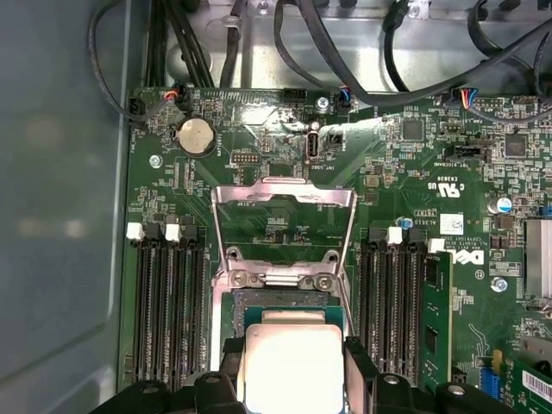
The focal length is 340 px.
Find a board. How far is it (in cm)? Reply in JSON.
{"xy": [426, 163], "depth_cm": 19.3}
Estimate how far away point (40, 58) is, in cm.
12.3
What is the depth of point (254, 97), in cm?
19.7
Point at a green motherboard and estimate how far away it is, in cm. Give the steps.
Pixel: (393, 194)
Opposite edges: (129, 238), (525, 257)
Span in the image = sqrt((525 - 129)^2 + (257 - 238)^2) = 396 px
Real span: about 21.6 cm
Distance = focal length * real span / span in the image = 340 * 21.6 / 396 = 18.5 cm
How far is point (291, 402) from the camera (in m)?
0.15
